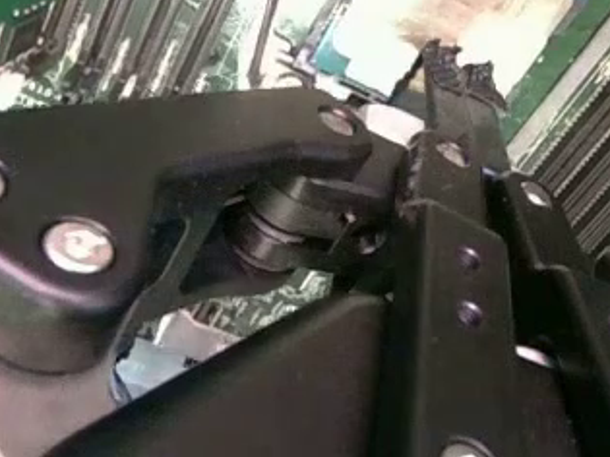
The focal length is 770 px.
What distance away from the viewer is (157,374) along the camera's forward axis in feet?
0.88

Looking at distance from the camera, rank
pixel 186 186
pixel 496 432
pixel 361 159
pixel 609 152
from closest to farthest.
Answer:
pixel 496 432, pixel 186 186, pixel 361 159, pixel 609 152

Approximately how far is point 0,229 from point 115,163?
17mm

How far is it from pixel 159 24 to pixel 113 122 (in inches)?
3.77

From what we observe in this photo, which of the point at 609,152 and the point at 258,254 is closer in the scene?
the point at 258,254

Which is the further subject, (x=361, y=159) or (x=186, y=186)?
(x=361, y=159)

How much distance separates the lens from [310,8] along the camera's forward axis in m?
0.17

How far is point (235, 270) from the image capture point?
11.0cm

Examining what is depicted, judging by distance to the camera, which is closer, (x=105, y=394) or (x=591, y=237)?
(x=105, y=394)

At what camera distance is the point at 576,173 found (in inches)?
7.64

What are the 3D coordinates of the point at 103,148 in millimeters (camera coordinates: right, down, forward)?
(-21, -9, 85)

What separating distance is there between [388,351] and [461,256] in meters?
0.02

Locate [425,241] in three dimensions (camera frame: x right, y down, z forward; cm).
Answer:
(1.4, 0.1, 9.1)

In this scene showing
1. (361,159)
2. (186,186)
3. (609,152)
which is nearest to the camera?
(186,186)

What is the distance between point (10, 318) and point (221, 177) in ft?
0.11

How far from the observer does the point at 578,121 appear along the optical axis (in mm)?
184

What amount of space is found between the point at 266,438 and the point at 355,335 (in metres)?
0.02

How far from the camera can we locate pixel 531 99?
0.591 feet

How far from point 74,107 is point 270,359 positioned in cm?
3.7

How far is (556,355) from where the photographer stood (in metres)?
0.09

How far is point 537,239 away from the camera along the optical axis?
0.11 meters

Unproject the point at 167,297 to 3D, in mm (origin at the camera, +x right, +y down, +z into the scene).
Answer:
(-17, 8, 101)

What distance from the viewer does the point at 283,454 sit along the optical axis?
67mm
